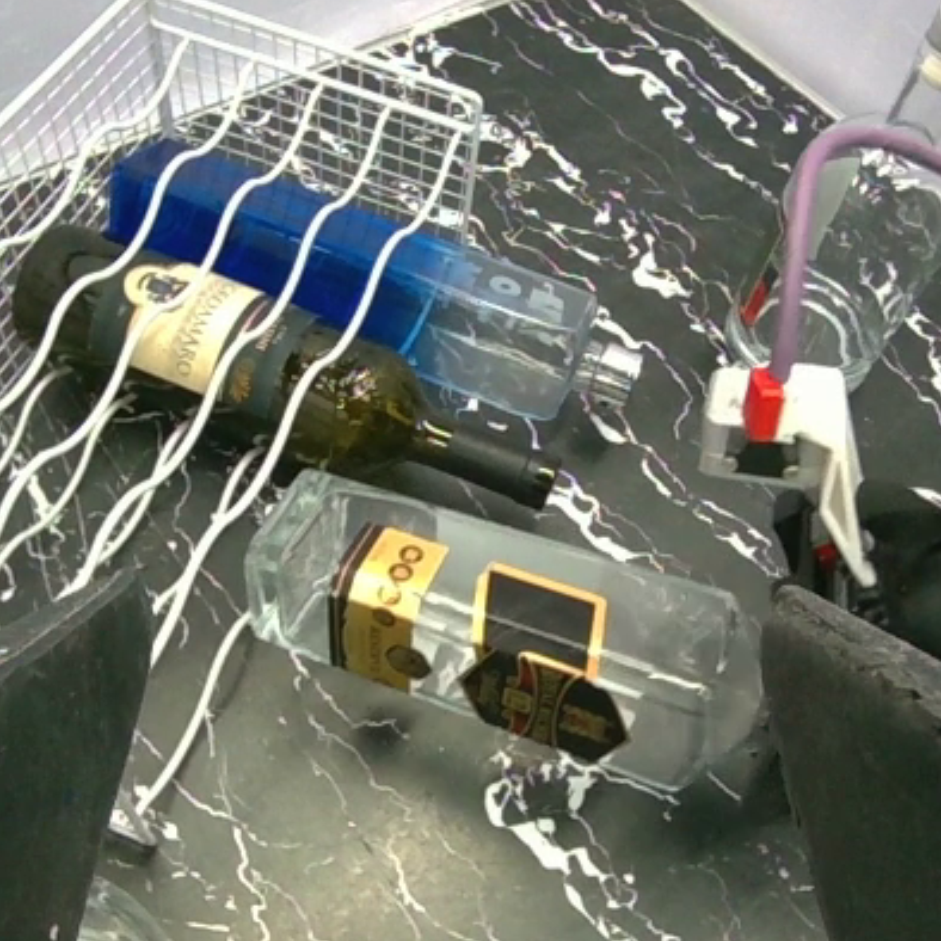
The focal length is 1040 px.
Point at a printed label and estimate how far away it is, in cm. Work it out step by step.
Pixel: (189, 328)
Edge pixels: (159, 378), (202, 277)
Size in the image = √((202 − 159)² + (378 − 277)²) = 110 px
Real size ≈ 5.6 cm
Depth = focal length × real size / size in the image = 1040 × 5.6 / 110 = 52.9 cm
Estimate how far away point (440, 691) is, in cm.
40.7
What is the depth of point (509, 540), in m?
0.412
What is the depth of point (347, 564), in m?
0.409
